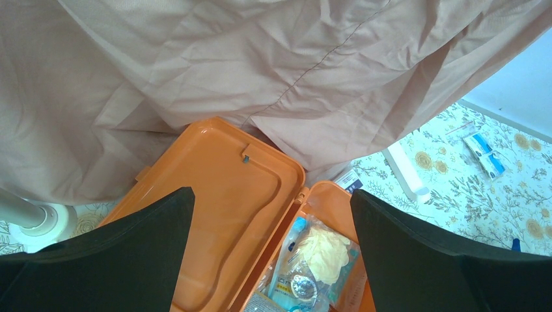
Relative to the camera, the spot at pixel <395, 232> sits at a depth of 0.096 meters.
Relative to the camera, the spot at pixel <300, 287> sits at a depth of 0.369 meters.
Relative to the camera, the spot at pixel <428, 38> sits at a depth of 0.212 meters.
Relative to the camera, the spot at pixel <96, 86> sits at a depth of 0.288 meters.
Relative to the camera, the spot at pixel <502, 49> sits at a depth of 0.256 meters.
